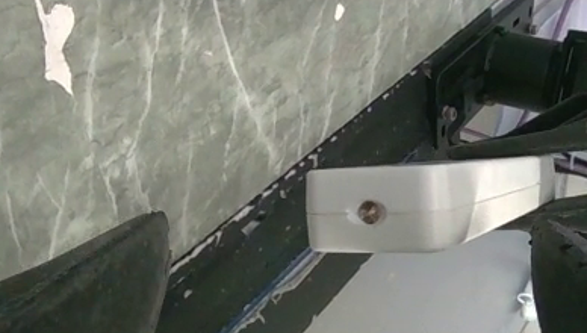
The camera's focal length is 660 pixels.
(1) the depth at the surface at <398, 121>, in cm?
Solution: Close to 46.6 cm.
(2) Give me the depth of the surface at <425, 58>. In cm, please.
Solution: The camera is 47.7 cm from the surface at <425, 58>.
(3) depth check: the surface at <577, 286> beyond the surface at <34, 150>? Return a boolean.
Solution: false
